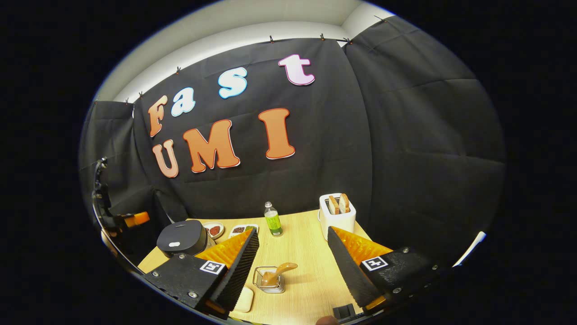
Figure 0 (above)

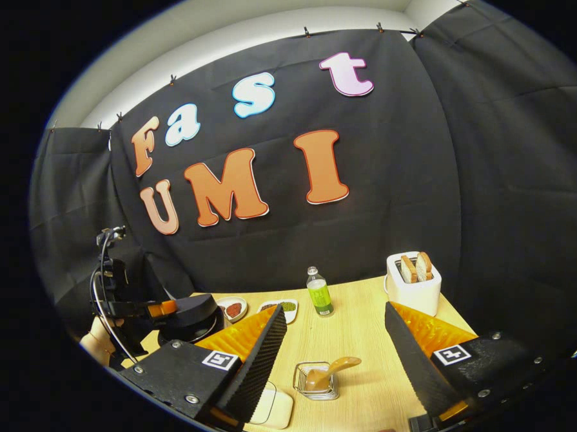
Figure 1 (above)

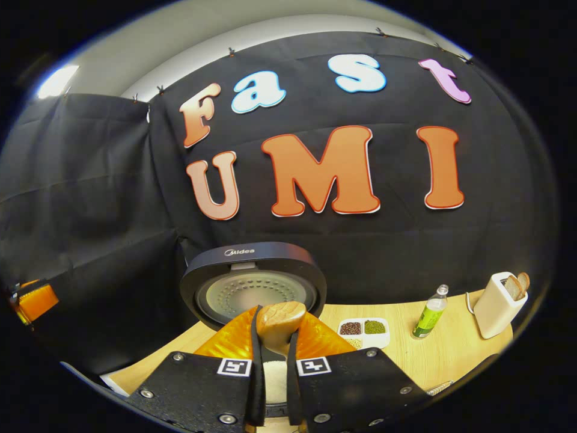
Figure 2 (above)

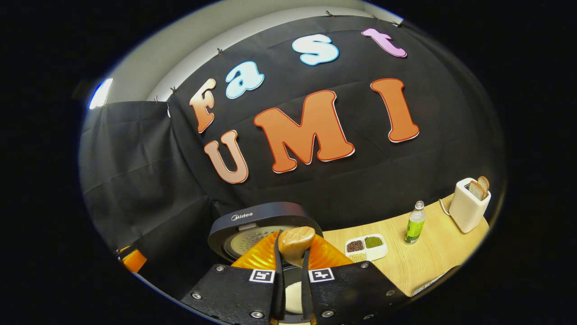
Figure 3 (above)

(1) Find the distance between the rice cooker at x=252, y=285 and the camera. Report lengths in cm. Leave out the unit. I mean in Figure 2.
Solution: 26.3
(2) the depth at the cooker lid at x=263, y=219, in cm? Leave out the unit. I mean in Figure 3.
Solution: 19.4
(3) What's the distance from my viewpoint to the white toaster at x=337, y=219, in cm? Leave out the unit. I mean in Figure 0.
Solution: 45.8
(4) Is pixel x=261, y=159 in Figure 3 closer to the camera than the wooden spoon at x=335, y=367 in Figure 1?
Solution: nope
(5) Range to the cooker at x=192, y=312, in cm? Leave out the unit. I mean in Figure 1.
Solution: 37.3
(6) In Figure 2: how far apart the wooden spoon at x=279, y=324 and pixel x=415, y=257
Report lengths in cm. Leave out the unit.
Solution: 67.1
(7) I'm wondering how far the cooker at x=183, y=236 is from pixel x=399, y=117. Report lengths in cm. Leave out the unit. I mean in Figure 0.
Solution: 114.6
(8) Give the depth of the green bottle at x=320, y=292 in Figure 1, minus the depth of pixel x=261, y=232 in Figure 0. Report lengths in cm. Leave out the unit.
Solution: -8.9
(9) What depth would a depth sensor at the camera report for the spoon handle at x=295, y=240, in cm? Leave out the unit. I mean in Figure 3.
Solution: 10.1
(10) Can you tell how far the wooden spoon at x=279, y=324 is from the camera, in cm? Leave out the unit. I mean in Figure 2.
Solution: 9.0
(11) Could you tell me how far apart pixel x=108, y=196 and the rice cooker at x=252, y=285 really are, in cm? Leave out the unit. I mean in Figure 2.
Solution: 90.6
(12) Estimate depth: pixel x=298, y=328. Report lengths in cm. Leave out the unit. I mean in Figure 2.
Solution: 9.6
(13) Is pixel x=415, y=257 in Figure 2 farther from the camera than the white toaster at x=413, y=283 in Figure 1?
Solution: yep
